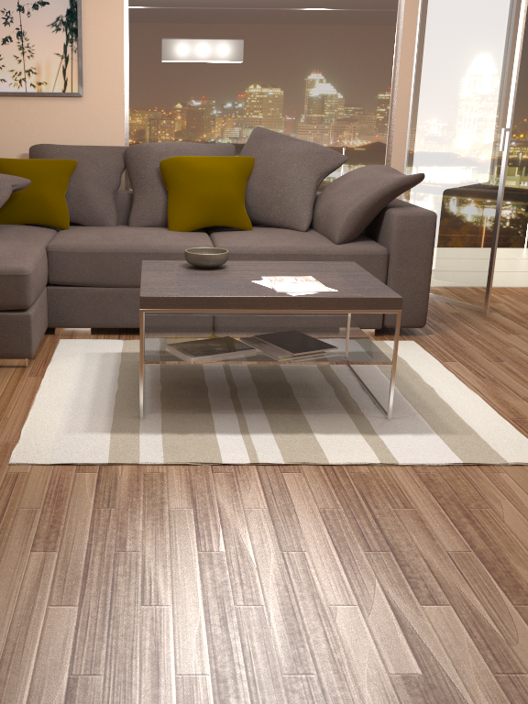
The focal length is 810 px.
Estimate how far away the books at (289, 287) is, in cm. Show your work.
Edges: (251, 281), (336, 291)
True size ≈ 38.2 cm
Size in pixels = √((336 - 251)² + (291 - 281)²) = 86 px
Depth = focal length · true size / size in pixels = 810 · 38.2 / 86 = 359.8 cm
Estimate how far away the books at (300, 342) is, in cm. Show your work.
Edges: (254, 337), (335, 347)
True size ≈ 38.0 cm
Size in pixels = √((335 - 254)² + (347 - 337)²) = 82 px
Depth = focal length · true size / size in pixels = 810 · 38.0 / 82 = 375.4 cm
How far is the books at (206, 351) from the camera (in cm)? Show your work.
Edges: (169, 353), (252, 346)
True size ≈ 37.6 cm
Size in pixels = √((252 - 169)² + (353 - 346)²) = 83 px
Depth = focal length · true size / size in pixels = 810 · 37.6 / 83 = 366.9 cm
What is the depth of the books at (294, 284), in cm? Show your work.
Edges: (252, 281), (336, 290)
True size ≈ 37.7 cm
Size in pixels = √((336 - 252)² + (290 - 281)²) = 84 px
Depth = focal length · true size / size in pixels = 810 · 37.7 / 84 = 363.5 cm
